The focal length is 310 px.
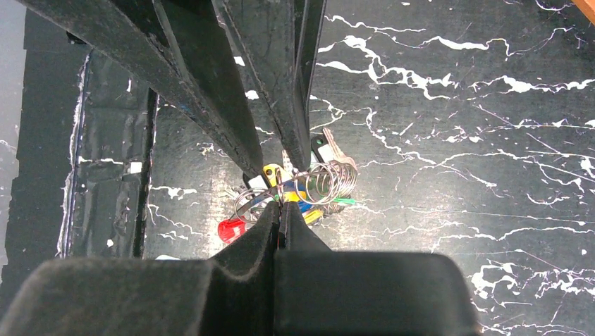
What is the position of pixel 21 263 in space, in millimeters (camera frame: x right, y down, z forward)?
(-255, 88, 279)

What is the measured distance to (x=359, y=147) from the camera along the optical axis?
288 mm

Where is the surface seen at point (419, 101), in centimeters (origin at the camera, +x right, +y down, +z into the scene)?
(11.7, -6.4, 29.1)

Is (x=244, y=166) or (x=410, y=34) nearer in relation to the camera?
(x=244, y=166)

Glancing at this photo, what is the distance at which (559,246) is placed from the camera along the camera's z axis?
283 millimetres

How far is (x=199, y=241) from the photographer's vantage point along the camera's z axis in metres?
0.282

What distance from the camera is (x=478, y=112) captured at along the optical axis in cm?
29.1

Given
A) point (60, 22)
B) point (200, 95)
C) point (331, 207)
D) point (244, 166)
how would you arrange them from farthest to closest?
point (331, 207) → point (244, 166) → point (200, 95) → point (60, 22)

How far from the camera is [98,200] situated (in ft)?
0.940

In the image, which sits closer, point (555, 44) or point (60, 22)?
point (60, 22)

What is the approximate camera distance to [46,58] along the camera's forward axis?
292 millimetres

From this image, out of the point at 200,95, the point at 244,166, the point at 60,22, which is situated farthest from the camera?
the point at 244,166

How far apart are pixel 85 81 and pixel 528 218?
17.36 inches

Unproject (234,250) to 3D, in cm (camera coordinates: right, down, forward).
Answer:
(-1.7, 2.3, 8.4)

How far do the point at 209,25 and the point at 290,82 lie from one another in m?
0.045

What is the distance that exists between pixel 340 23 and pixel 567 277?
1.054 feet

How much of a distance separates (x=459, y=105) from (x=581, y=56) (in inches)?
5.13

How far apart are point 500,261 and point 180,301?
33.1cm

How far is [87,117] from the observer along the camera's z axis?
290 millimetres

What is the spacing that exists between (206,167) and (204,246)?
0.074 meters

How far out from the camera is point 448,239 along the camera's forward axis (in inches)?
11.14

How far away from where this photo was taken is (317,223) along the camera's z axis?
282 millimetres
